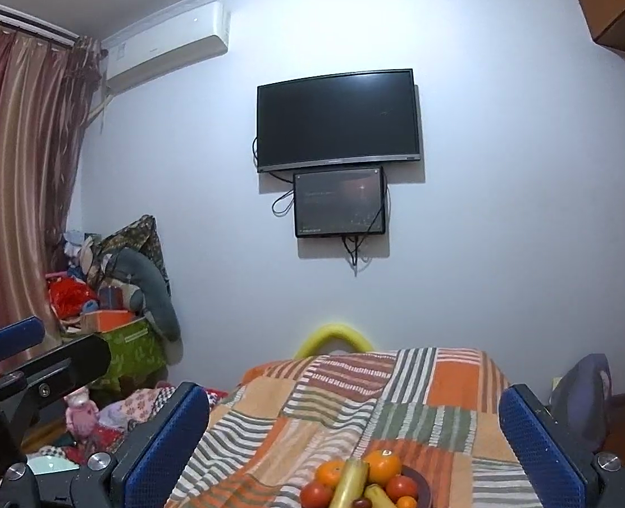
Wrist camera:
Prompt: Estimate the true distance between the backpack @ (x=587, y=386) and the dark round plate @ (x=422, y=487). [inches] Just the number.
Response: 48.0

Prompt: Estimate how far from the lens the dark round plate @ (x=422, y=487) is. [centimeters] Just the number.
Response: 41.2

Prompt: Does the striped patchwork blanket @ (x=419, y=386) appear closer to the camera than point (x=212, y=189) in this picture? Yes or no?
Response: Yes.

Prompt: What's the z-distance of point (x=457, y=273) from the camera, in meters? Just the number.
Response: 1.424

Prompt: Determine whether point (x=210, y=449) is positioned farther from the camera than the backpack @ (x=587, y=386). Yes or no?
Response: No.

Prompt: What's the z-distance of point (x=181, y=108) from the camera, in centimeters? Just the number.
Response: 171.5

